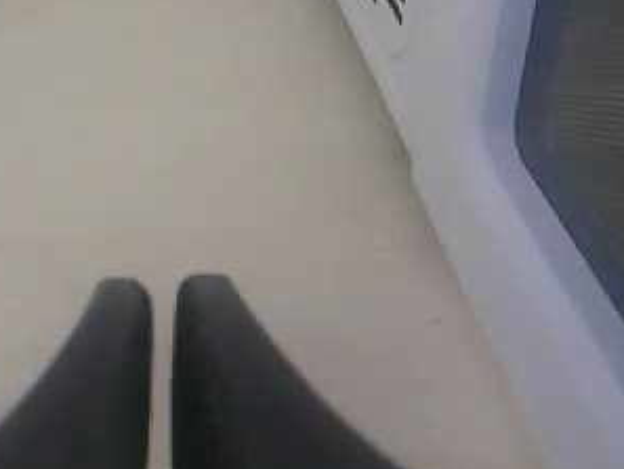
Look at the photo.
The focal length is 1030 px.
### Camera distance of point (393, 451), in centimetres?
Maybe 34.8 cm.

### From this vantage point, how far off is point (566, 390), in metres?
About 0.328 m from the camera.

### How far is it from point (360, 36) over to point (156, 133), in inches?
Approximately 4.2 in.

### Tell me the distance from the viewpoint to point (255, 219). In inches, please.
About 17.0 in.

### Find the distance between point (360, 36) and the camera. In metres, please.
Close to 0.493 m.

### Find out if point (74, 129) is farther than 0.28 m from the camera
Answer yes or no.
yes

